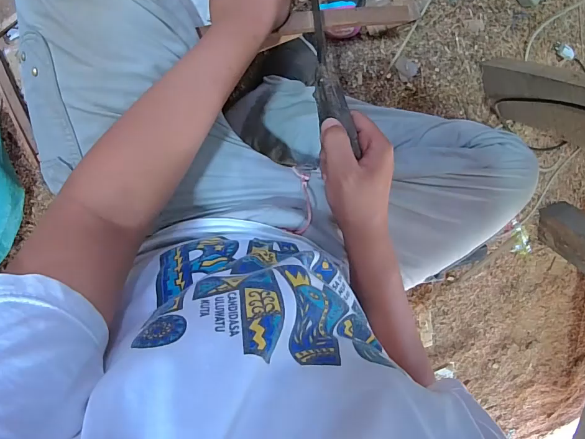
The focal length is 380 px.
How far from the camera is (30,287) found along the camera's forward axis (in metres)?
0.166

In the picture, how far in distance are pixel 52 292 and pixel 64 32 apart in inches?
9.32

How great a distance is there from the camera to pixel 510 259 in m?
0.963

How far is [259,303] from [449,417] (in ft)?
0.508

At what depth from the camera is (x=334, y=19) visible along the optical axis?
1.301 feet

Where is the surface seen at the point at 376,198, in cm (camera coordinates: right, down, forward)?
(7.9, -1.9, 35.1)

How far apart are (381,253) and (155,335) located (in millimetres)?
239

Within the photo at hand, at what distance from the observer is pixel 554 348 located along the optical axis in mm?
1159

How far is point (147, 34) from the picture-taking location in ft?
1.023

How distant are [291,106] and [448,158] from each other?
0.256 meters

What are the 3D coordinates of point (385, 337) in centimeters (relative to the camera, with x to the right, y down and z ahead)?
(9.7, 12.4, 38.0)

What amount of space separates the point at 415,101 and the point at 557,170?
46.7 cm

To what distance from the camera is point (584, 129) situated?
0.467 meters

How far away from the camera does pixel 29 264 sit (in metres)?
0.184

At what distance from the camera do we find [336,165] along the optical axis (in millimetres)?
335

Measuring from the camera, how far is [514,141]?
1.666 feet

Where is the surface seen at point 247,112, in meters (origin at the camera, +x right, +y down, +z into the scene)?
(-0.071, -0.170, 0.593)
